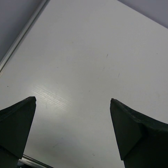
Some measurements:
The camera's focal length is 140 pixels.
- Lateral offset direction of the metal rail located at (7, 59) relative to the TCP: left or right?
- Left
- Tell me whether the jaws would still fall short of the metal rail located at (7, 59) once pushed 500 millimeters along their axis. (Y/N)
- N
